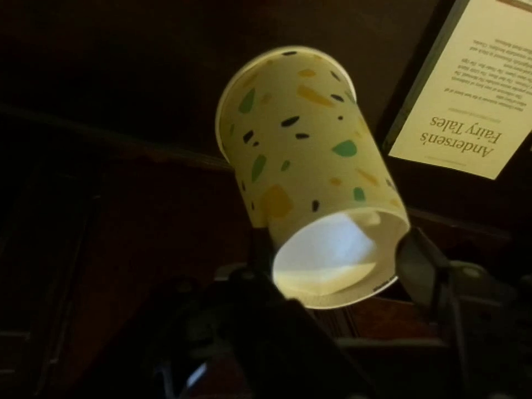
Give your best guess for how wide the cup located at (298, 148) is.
Around 61 mm across.
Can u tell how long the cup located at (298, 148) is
Roughly 129 mm at its longest.
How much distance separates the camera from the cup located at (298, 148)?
Its depth is about 165 mm.
